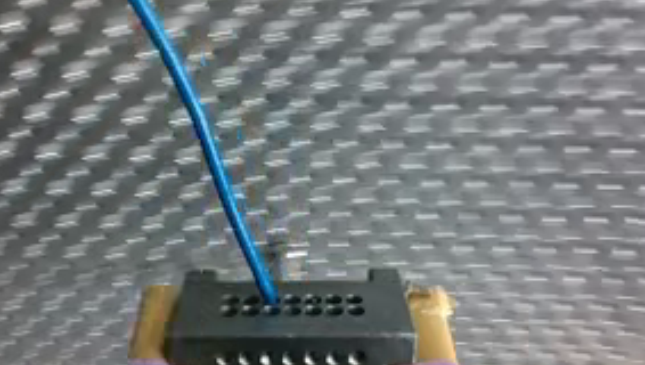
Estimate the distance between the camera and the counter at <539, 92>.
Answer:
In camera coordinates, the counter at <539, 92> has a depth of 0.273 m.
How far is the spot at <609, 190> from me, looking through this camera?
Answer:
The distance between the camera and the spot at <609, 190> comes out to 0.305 m.
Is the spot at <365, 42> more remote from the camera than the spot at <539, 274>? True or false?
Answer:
false
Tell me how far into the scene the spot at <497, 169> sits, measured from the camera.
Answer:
From the viewpoint of this photo, the spot at <497, 169> is 0.300 m away.
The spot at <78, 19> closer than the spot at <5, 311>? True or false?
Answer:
true
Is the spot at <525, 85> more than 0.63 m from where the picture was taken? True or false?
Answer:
false
